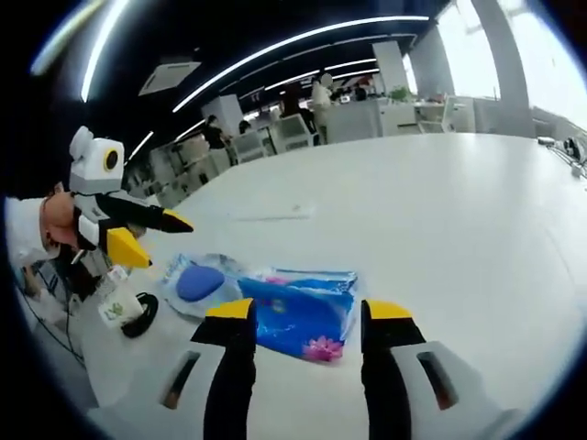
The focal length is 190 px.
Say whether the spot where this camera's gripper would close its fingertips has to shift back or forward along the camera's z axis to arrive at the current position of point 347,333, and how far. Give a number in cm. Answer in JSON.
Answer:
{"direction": "forward", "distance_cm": 1.9}

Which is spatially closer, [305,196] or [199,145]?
[305,196]

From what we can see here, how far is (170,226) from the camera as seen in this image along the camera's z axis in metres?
0.207

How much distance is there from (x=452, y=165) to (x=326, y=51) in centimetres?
574.0

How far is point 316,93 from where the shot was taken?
2.162 meters

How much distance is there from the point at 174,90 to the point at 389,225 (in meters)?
5.000

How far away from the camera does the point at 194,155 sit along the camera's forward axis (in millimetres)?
4635

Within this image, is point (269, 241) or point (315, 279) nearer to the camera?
point (315, 279)

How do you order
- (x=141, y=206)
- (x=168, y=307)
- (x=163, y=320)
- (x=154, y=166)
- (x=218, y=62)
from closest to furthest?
(x=141, y=206)
(x=163, y=320)
(x=168, y=307)
(x=218, y=62)
(x=154, y=166)

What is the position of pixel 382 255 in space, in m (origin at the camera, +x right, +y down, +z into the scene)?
(0.101, 0.053, 0.232)

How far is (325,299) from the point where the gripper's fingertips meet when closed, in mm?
51

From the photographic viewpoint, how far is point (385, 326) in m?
0.071

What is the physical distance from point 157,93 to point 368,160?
15.365 ft

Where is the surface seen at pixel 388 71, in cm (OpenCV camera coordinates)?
(229.7, -384.0, 384.7)

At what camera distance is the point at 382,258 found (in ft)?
0.751

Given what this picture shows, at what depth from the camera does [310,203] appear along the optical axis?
1.336ft

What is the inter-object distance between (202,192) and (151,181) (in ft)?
15.238

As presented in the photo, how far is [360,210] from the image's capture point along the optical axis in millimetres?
335

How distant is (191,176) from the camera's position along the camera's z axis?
4.205 meters

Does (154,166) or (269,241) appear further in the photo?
(154,166)

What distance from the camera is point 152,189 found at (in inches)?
151.68

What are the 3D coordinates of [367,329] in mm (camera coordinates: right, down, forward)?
(29, 53, 74)

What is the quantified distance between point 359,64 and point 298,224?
5.915m

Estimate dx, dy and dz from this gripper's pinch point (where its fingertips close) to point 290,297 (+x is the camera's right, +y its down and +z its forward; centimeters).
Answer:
(-2.5, 3.1, 6.0)

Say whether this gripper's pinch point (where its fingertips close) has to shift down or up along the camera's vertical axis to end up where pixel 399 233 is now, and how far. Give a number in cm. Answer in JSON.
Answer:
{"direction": "up", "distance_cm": 2.7}

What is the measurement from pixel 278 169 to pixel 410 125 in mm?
4875

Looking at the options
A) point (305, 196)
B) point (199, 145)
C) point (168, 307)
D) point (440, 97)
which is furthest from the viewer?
point (199, 145)
